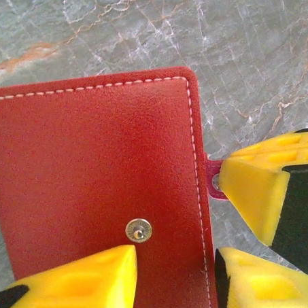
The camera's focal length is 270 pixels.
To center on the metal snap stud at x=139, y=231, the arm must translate left.
